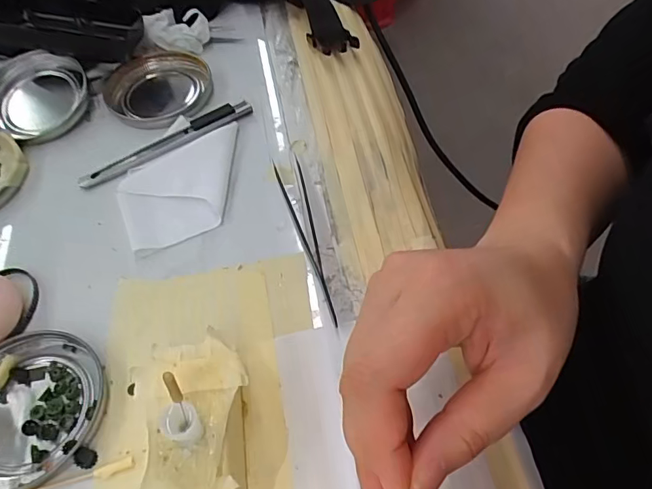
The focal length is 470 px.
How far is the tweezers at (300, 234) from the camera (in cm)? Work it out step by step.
Edges: (272, 162), (337, 323)
Real size parallel to the image plane ≈ 10.5 cm
Size in pixels = √((337 - 272)² + (323 - 162)²) = 174 px
Depth = focal length × real size / size in pixels = 470 × 10.5 / 174 = 28.4 cm
